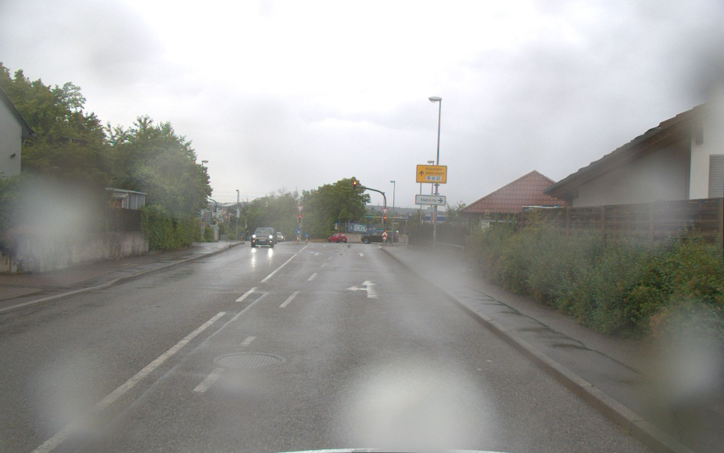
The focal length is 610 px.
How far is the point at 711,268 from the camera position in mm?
6830

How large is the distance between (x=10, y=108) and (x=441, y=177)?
64.0ft

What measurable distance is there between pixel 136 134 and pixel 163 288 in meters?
37.7

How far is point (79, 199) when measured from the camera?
17.8m

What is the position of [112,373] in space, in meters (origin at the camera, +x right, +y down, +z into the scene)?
(-2.55, 1.43, 6.08)

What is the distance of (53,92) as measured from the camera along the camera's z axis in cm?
4660

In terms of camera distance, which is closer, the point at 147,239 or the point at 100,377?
the point at 100,377

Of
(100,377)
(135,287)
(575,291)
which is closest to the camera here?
(100,377)

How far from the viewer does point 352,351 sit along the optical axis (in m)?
7.44

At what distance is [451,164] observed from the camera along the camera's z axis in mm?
31503

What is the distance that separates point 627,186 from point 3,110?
1941 cm

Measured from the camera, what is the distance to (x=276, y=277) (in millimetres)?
17889

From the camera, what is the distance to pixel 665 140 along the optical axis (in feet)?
45.0

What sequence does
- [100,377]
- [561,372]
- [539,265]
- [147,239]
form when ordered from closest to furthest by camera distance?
1. [100,377]
2. [561,372]
3. [539,265]
4. [147,239]

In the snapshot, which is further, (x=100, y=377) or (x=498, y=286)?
(x=498, y=286)

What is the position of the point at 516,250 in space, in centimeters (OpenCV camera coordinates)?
(332, 59, 1358)

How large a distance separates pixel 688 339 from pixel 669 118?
788cm

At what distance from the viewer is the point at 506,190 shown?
3823 centimetres

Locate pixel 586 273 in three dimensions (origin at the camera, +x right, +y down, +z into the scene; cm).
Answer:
(337, 74, 940)

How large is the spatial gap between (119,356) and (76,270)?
1132 centimetres

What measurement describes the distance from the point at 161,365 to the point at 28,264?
34.9 feet

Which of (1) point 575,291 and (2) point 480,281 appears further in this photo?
(2) point 480,281

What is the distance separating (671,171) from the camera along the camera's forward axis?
14.8m
